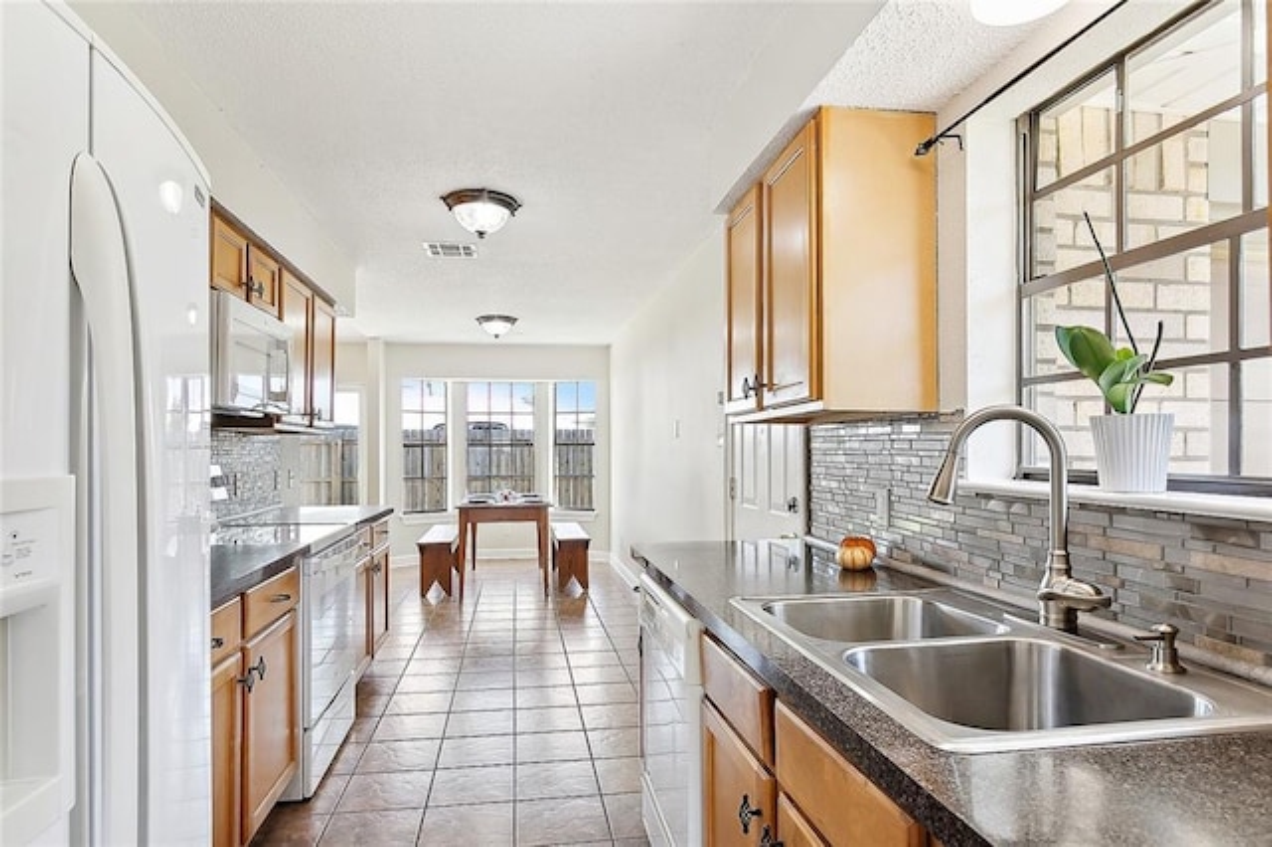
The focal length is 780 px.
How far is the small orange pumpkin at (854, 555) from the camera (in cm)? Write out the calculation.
Edges: (835, 554), (877, 554)
Physical size ≈ 11.5 cm
Size in pixels = 877 - 835 = 42 px
Depth = focal length * physical size / size in pixels = 780 * 11.5 / 42 = 213.6 cm
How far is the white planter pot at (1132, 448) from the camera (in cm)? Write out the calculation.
Edges: (1089, 426), (1174, 426)
Physical size ≈ 15.0 cm
Size in pixels = 1174 - 1089 = 85 px
Depth = focal length * physical size / size in pixels = 780 * 15.0 / 85 = 137.6 cm
